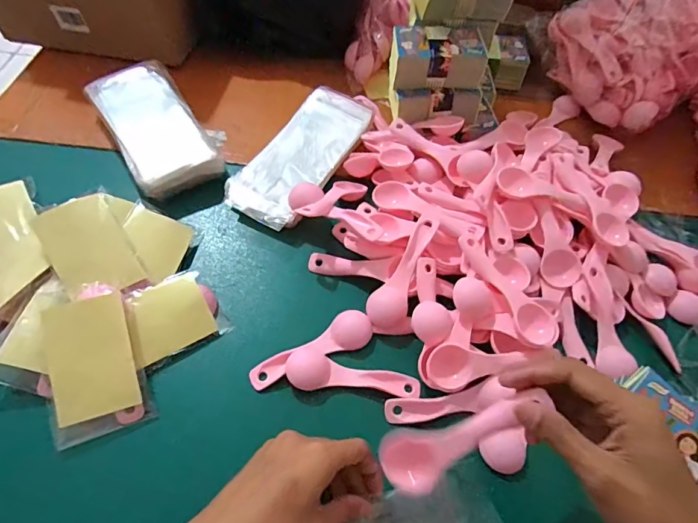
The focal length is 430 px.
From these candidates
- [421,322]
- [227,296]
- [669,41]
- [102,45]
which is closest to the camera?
[421,322]

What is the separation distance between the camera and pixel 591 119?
55.4 cm

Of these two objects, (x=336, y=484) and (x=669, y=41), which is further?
(x=669, y=41)

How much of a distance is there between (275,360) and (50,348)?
0.583 ft

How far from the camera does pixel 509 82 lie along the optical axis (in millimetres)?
569

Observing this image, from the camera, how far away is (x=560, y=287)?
1.328 ft

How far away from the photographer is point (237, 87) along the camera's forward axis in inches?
21.78

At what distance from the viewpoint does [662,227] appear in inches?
18.84

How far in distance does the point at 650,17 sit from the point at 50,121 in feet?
2.390

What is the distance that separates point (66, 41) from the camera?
59.6 cm

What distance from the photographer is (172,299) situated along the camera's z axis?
14.69 inches

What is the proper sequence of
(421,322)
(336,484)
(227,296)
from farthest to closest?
1. (227,296)
2. (421,322)
3. (336,484)

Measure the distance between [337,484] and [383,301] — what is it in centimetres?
15.4

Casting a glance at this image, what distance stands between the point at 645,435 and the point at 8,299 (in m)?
0.467

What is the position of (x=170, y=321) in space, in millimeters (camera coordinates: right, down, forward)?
(-154, 52, 369)

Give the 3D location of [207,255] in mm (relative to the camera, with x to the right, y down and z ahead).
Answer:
(-140, -6, 424)

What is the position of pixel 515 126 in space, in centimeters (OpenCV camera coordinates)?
(18.4, -15.0, 47.6)

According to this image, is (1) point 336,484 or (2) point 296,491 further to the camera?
(1) point 336,484

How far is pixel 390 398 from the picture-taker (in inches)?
13.91

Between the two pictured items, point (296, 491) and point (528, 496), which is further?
point (528, 496)

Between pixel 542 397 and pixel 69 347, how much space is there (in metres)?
0.350

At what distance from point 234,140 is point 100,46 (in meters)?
0.287

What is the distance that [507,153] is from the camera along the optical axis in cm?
46.0
